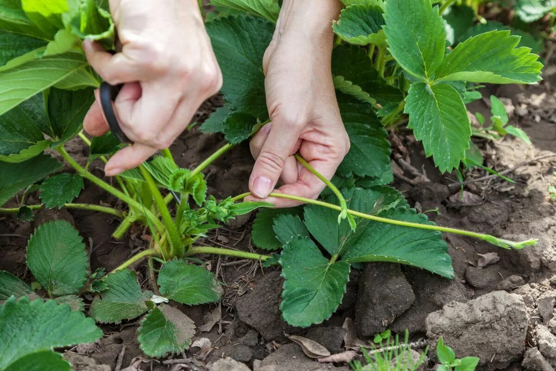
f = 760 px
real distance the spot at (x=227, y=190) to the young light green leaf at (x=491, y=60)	33.3 centimetres
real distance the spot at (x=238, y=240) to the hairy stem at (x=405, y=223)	19.8 centimetres
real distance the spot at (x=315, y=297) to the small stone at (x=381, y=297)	7.1 centimetres
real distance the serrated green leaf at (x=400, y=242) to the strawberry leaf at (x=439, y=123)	12.8 centimetres
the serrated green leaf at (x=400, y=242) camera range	76.7 centimetres
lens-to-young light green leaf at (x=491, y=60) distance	76.7 centimetres
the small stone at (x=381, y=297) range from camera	74.8 centimetres
